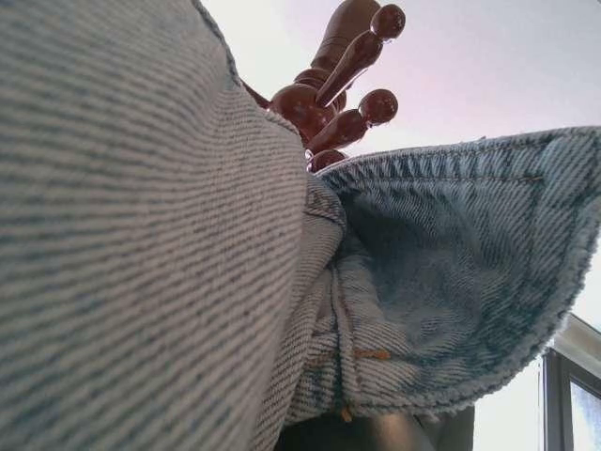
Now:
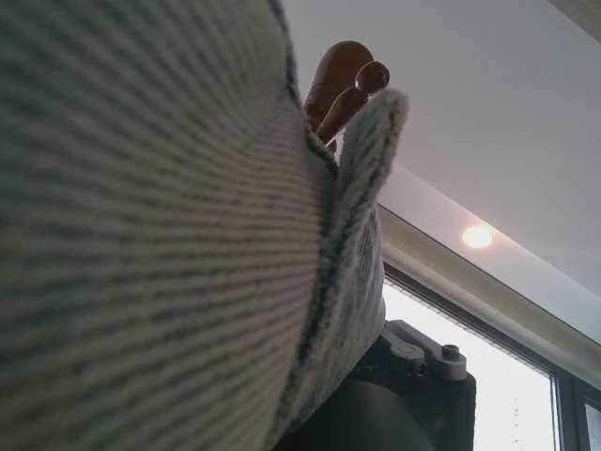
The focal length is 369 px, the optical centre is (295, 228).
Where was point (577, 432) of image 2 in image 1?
[561, 408]
